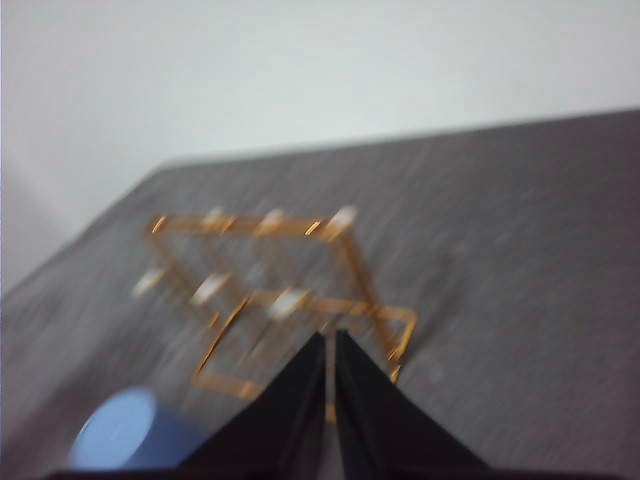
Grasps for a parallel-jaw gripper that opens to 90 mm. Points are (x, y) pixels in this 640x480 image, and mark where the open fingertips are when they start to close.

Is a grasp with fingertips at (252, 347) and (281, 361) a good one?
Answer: No

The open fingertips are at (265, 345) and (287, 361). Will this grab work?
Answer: No

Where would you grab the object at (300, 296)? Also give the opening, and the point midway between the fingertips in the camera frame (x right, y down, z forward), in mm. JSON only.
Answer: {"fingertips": [[286, 318], [318, 335]], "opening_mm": 37, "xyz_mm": [-20, 68, 344]}

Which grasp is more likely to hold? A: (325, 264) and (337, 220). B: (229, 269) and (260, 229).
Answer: B

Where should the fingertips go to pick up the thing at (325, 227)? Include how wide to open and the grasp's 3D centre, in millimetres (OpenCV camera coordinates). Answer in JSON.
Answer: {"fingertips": [[225, 260], [246, 236]], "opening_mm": 32, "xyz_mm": [-84, 9, 413]}

